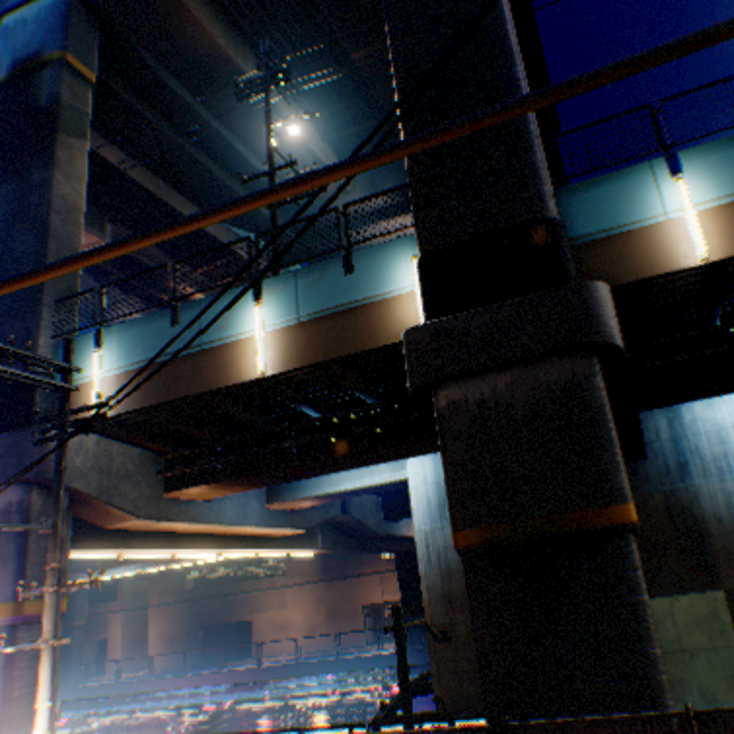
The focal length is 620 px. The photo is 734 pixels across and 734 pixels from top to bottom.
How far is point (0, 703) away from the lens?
1495 cm

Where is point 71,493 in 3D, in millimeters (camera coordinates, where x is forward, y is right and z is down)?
(17171, -7614, 3262)

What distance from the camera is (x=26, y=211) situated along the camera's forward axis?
19.5 meters

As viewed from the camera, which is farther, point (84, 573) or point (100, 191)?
point (84, 573)

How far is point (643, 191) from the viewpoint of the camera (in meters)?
12.3

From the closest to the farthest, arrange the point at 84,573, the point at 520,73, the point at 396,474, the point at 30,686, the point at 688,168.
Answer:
1. the point at 688,168
2. the point at 520,73
3. the point at 30,686
4. the point at 396,474
5. the point at 84,573

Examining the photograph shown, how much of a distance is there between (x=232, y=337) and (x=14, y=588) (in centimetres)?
774

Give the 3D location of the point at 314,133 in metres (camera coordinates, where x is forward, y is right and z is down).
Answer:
(30.69, -2.44, -11.51)

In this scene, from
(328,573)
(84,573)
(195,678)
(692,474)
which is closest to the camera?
(692,474)

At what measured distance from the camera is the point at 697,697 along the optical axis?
16.8m

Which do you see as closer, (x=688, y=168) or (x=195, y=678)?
(x=688, y=168)

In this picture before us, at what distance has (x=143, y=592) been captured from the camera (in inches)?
2706

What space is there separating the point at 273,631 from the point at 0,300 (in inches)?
1874

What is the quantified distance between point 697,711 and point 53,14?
26.1 m

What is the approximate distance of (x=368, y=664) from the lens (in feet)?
109

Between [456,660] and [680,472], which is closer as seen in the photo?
[680,472]

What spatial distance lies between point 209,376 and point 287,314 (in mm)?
2524

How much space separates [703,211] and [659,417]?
9.21 m

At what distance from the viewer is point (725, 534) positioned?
1752cm

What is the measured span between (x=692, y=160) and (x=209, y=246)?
102 feet

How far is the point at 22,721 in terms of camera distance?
15053 millimetres

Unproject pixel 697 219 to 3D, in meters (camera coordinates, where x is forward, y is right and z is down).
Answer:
(11.69, 6.58, -2.95)

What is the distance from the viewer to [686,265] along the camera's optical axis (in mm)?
11565
